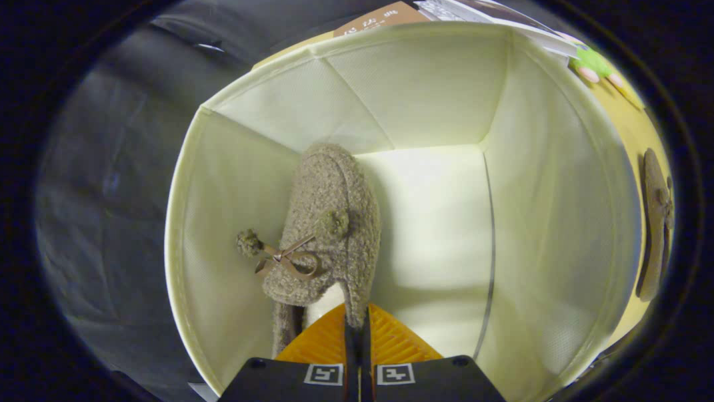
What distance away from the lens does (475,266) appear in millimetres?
159

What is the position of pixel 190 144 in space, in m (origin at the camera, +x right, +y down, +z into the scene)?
(-0.103, -0.044, 0.103)

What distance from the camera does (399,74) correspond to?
0.096 metres

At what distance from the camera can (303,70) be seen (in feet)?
0.303

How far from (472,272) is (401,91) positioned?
0.167 meters

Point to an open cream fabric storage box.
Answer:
(555,193)

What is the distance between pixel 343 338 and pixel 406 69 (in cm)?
16.0

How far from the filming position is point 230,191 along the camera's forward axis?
0.134 meters

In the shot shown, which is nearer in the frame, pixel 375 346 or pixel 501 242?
pixel 375 346

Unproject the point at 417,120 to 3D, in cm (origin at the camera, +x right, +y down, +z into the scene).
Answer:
(4.3, -6.9, 14.7)

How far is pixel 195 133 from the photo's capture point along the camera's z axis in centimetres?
10.6

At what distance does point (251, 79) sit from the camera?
93mm

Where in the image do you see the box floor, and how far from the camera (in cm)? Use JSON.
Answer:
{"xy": [436, 213], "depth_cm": 18.2}

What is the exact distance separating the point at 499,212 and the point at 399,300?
4.85 inches

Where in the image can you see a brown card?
(389, 19)

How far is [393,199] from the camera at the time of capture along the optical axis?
0.198 m

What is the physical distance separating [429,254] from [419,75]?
15.4 cm

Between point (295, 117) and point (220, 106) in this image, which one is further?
point (295, 117)

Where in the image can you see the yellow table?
(635,132)

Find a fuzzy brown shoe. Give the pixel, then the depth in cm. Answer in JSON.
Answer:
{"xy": [329, 226], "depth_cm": 11.7}

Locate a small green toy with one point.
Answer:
(593, 63)

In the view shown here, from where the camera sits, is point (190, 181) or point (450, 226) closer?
point (190, 181)

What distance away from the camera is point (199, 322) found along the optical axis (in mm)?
89
